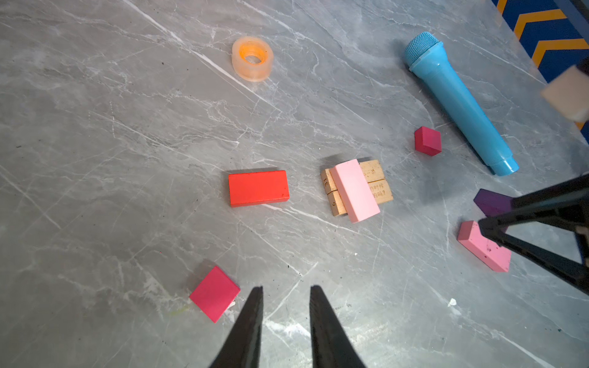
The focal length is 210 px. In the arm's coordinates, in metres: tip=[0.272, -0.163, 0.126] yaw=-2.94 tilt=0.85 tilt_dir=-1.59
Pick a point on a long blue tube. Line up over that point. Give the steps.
Long blue tube: pixel (432, 68)
Where the gripper would land: (256, 281)
Offset right in the image ~ 0.249 m
Offset up in the image ~ 0.271 m
Image right, in the arm's axes = (cos(yaw), sin(yaw)) = (cos(-2.94), sin(-2.94)) = (-0.980, -0.200)
Image up, in the arm's axes = (-sin(yaw), cos(yaw)) = (0.200, -0.980)
Move = offset right * image right + offset up * image up = 0.249 * (-0.980, -0.200) + 0.271 * (0.200, -0.980) = (-0.190, -0.315) m
Target = tip + move = (0.272, -0.163) + (-0.190, -0.315) = (0.082, -0.478) m
Distance to move = sqrt((-0.190)**2 + (-0.315)**2) = 0.368 m
Lined up to begin with (within 0.02 m)? 0.368 >= 0.02, so no
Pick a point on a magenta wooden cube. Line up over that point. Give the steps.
Magenta wooden cube: pixel (428, 137)
Where the gripper would land: (256, 281)
Offset right in the image ~ 0.230 m
Offset up in the image ~ 0.167 m
Image right, in the arm's axes = (cos(yaw), sin(yaw)) = (cos(-2.94), sin(-2.94)) = (-0.980, -0.200)
Image up, in the arm's axes = (-sin(yaw), cos(yaw)) = (0.200, -0.980)
Move = offset right * image right + offset up * image up = 0.230 * (-0.980, -0.200) + 0.167 * (0.200, -0.980) = (-0.192, -0.210) m
Target = tip + move = (0.272, -0.163) + (-0.192, -0.210) = (0.080, -0.373) m
Distance to move = sqrt((-0.192)**2 + (-0.210)**2) = 0.285 m
Lined up to begin with (within 0.02 m)? 0.285 >= 0.02, so no
